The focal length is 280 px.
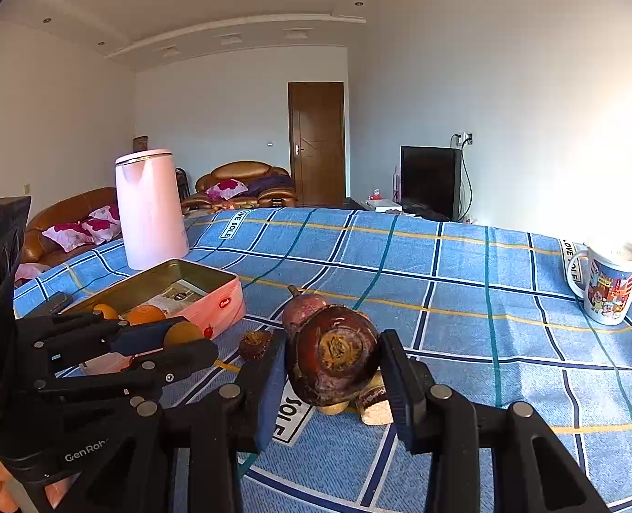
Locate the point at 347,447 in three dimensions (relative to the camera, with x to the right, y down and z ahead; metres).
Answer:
(0.019, 0.125, 0.154)

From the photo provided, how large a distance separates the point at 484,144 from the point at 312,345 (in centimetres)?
168.0

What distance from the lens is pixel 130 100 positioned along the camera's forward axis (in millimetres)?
3291

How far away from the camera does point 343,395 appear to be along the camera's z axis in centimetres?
10.2

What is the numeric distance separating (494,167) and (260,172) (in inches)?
123.06

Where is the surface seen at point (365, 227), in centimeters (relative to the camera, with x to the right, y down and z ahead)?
(8.1, -4.7, 45.8)

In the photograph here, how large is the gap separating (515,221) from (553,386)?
1.329 meters

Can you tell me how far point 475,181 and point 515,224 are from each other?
42.0cm

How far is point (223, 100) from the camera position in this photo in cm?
372.2

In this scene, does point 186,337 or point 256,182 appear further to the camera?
point 256,182

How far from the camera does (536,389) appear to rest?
0.162m

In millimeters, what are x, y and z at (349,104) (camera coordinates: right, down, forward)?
(509, -2436, 4033)

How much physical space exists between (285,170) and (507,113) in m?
3.297

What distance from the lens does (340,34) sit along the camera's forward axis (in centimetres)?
316.6

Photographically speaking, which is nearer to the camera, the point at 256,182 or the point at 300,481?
the point at 300,481

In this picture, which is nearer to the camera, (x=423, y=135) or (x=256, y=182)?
(x=423, y=135)

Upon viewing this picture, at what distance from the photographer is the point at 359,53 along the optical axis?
3.182 metres

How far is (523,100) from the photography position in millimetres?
933

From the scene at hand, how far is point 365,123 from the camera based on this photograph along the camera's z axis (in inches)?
136.05

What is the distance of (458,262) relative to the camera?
371 millimetres

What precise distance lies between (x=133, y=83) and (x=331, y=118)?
3435 mm

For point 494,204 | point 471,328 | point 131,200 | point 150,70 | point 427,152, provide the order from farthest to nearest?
point 150,70, point 427,152, point 494,204, point 131,200, point 471,328

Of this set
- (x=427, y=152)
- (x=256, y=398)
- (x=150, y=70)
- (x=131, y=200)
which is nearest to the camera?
(x=256, y=398)
